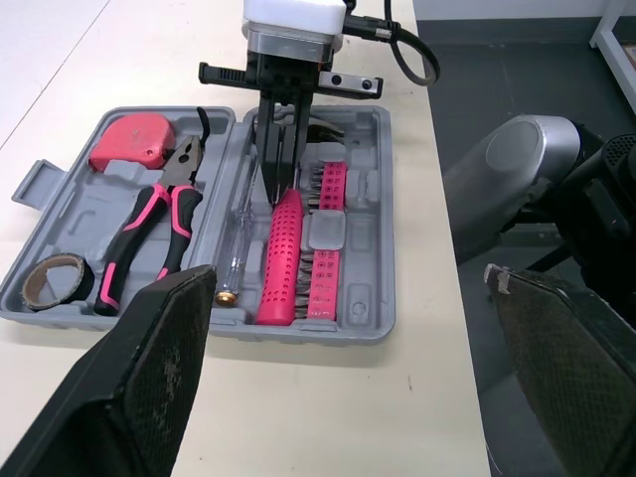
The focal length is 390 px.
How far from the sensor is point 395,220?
0.279m

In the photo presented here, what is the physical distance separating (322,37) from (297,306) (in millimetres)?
145

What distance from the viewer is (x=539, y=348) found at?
79 mm

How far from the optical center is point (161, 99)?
37.5 cm

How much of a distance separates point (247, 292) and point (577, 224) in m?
0.277

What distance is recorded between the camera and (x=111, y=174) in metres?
0.301

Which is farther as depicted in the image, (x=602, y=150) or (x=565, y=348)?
(x=602, y=150)

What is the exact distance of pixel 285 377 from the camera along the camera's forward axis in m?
0.219

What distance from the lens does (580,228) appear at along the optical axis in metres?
0.322

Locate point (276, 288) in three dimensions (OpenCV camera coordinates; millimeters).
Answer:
(-25, 29, 232)

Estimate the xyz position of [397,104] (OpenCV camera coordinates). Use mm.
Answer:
(70, -121, 349)

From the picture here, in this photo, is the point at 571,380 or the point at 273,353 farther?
the point at 273,353

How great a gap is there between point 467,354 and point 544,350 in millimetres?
158

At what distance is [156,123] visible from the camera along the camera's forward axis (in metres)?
0.325

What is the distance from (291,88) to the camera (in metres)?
0.232

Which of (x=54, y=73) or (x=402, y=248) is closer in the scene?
(x=402, y=248)

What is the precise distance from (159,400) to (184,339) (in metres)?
0.015
